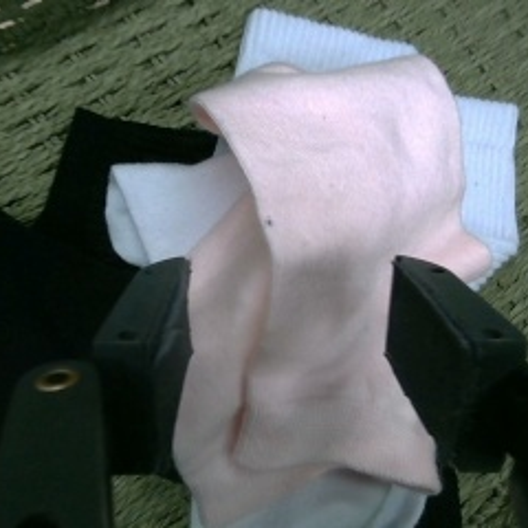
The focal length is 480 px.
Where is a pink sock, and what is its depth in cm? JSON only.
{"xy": [342, 137], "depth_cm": 12.5}
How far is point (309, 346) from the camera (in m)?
0.120
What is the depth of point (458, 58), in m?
0.207
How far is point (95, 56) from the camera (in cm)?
18.3
